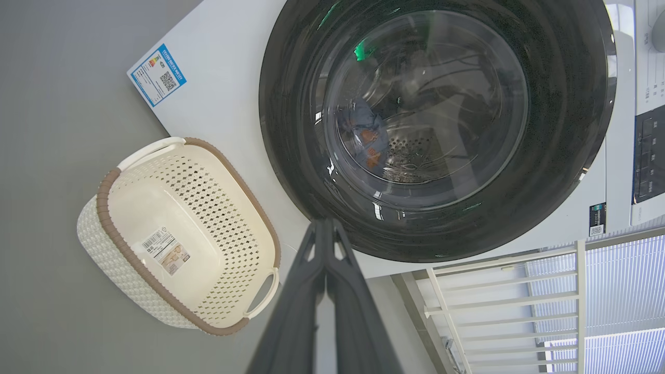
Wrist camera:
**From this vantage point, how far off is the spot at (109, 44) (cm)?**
Close to 45.4 cm.

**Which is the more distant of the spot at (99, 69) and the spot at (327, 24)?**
The farther one is the spot at (99, 69).

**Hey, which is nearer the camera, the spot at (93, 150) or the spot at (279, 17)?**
the spot at (279, 17)

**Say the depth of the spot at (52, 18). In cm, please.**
38.0 cm, roughly.

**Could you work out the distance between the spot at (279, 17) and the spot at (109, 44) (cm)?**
That's roughly 37.0 cm.

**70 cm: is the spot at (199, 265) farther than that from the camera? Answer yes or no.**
No.

